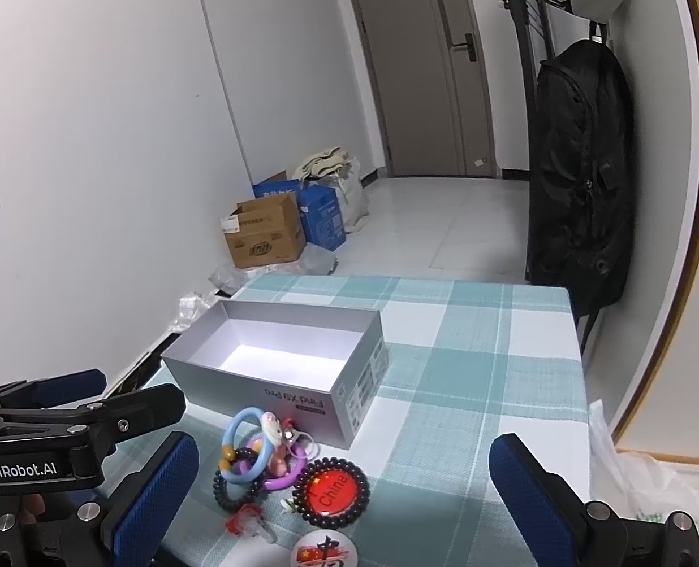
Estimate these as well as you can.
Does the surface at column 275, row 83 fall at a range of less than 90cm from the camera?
no
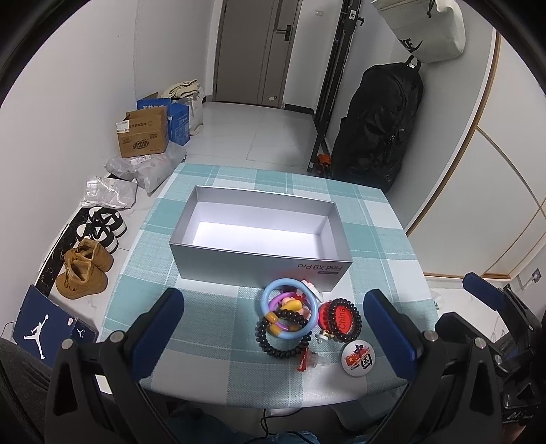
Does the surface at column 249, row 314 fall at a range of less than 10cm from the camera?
no
